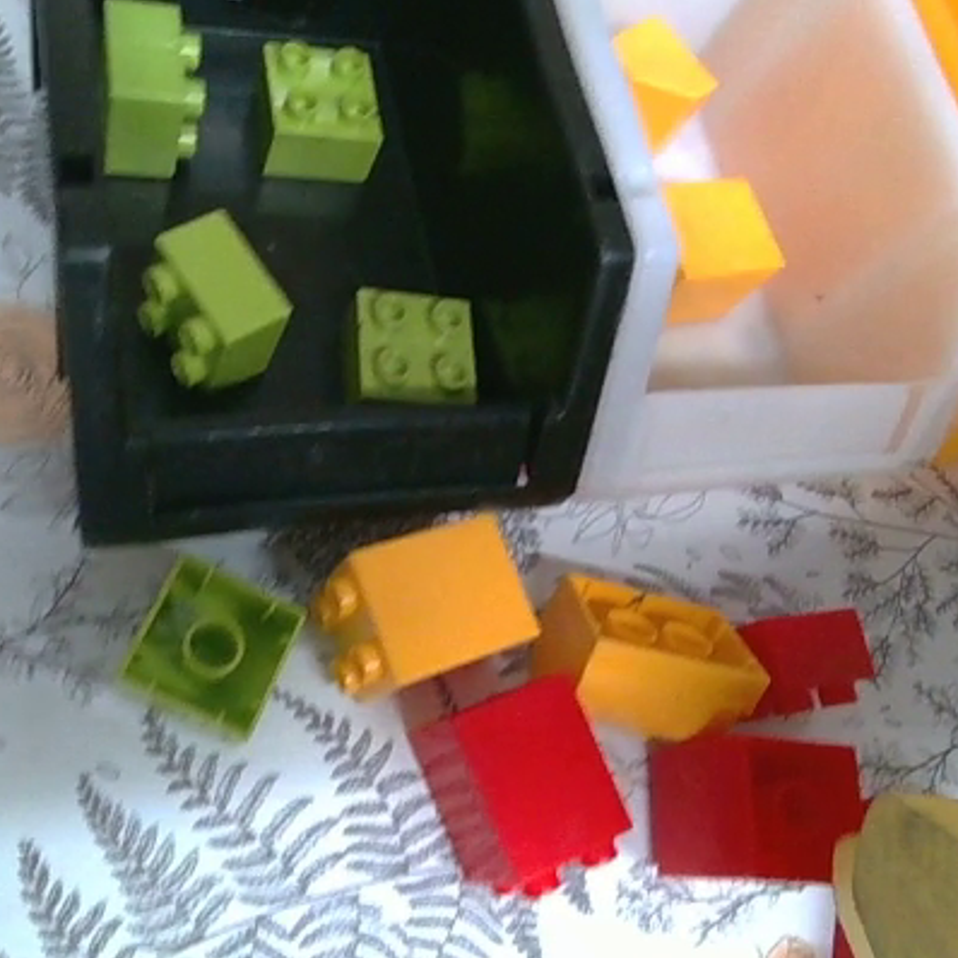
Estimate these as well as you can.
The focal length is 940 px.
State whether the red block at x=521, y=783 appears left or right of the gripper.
right

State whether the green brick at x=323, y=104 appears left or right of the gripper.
left

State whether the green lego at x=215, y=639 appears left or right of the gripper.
left

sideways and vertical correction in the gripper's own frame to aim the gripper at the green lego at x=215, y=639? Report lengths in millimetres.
left: 37 mm and down: 48 mm

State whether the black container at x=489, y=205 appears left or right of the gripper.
right

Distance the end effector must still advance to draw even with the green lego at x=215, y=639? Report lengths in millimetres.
roughly 107 mm

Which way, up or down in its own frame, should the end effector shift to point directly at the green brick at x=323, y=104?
up

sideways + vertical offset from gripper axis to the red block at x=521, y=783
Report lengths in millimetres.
right: 31 mm and down: 74 mm

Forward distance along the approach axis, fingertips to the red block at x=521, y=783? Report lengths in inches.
roughly 3.5 in

